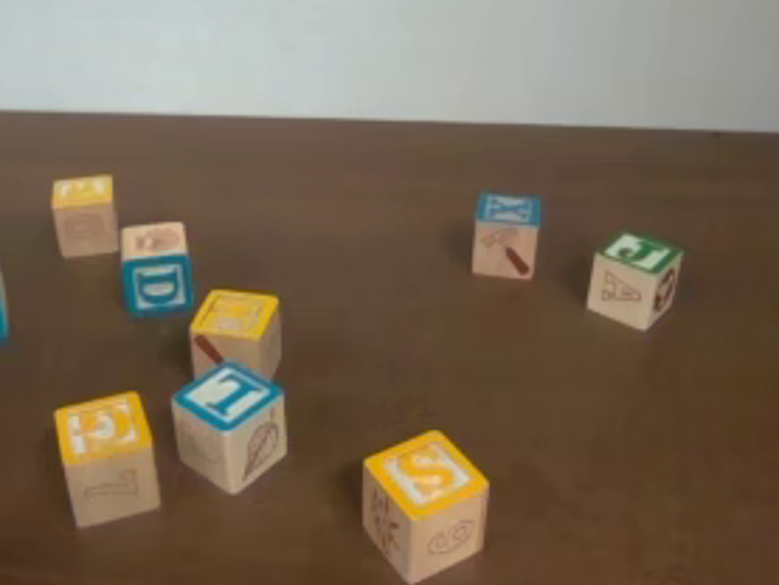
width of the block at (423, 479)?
Approximately 0.043 metres.
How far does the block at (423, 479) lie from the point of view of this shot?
I'd say 0.300 metres.
